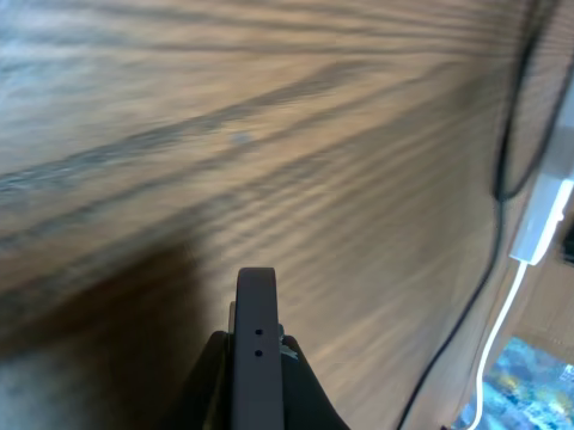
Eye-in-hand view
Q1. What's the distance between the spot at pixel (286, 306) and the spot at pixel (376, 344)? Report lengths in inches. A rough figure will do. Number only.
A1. 4

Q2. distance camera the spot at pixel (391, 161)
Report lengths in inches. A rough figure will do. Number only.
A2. 6

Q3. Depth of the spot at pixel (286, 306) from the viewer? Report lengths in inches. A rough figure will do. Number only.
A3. 6

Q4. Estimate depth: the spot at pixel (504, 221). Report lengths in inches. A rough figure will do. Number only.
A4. 14

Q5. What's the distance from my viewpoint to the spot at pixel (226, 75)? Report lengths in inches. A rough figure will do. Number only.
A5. 4

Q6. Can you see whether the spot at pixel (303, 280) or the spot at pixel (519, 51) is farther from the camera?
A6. spot at pixel (519, 51)

